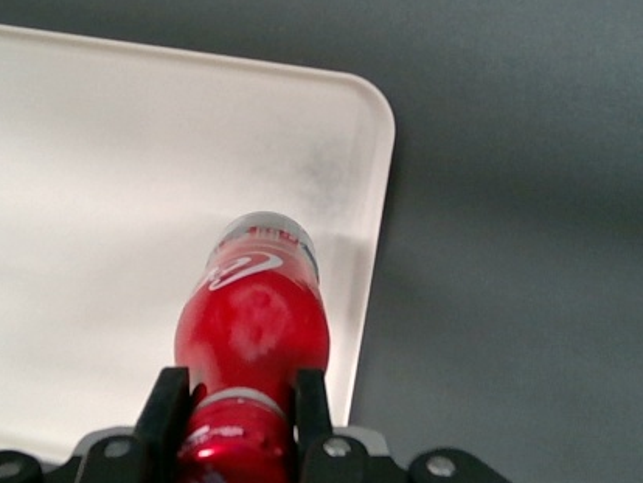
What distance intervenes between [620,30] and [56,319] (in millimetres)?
392

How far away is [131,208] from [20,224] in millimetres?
73

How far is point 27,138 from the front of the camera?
36.4 cm

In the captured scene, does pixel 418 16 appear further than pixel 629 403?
No

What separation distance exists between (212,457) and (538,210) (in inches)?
12.05

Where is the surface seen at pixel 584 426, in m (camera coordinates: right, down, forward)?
(0.160, 0.112, 0.387)

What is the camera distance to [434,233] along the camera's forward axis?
1.229 feet

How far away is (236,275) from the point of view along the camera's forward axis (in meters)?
0.171

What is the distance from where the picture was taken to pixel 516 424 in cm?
38.6

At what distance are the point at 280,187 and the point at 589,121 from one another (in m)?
0.191

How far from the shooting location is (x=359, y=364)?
1.252ft

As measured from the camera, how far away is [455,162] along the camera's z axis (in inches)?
14.60

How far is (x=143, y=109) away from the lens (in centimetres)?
36.4

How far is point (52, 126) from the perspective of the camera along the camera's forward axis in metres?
0.364

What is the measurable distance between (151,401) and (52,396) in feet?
0.950

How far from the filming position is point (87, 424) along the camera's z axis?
381 mm

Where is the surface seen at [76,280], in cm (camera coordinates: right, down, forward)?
(-15.6, 2.5, 37.3)

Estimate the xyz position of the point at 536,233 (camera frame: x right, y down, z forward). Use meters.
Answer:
(0.130, -0.005, 0.376)

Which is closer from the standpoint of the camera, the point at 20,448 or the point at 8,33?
the point at 8,33

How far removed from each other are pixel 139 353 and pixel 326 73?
0.692 ft
